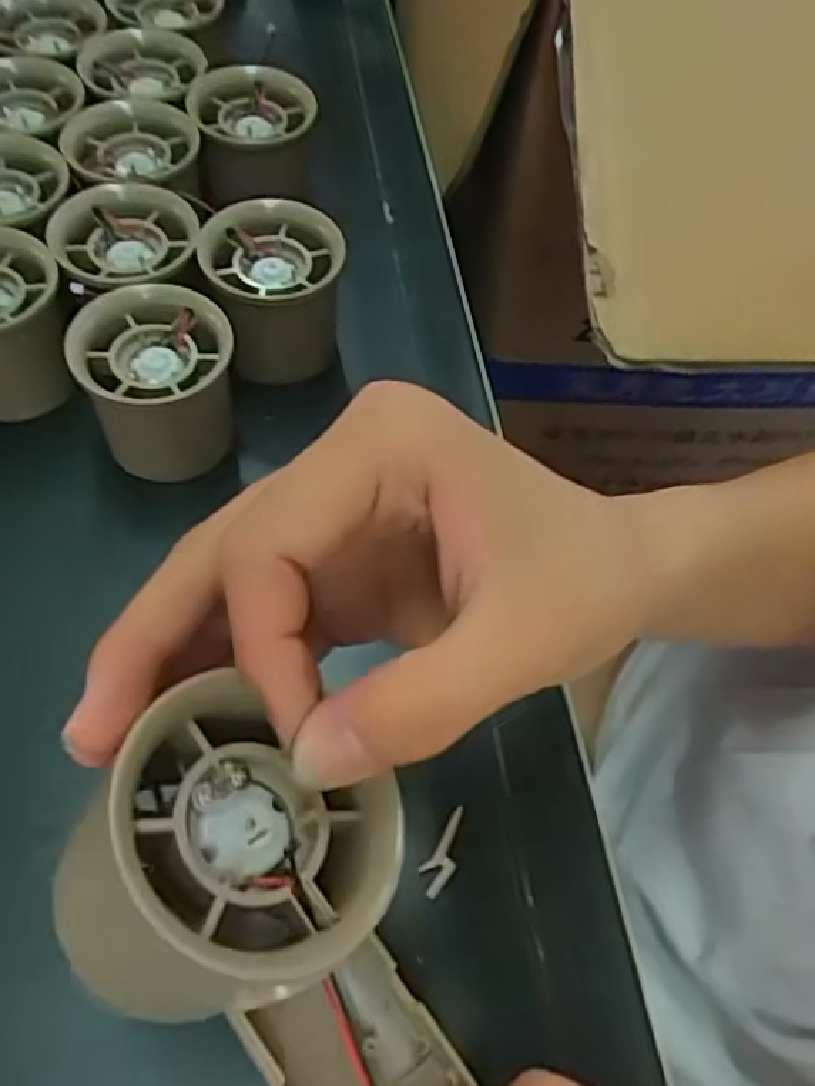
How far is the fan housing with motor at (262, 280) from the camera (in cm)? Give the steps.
Endpoints: (268, 197), (269, 386)
Actual span ≈ 7.9 cm
Span in pixels = sqrt((269 - 268)^2 + (386 - 197)^2) = 189 px
Focal length ≈ 840 px
Distance from the camera = focal length * actual span / span in pixels = 840 * 7.9 / 189 = 35.1 cm
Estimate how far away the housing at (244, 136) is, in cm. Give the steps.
Endpoints: (252, 64), (252, 198)
Actual span ≈ 6.1 cm
Span in pixels = 198 - 64 = 134 px
Distance from the camera = focal length * actual span / span in pixels = 840 * 6.1 / 134 = 38.2 cm
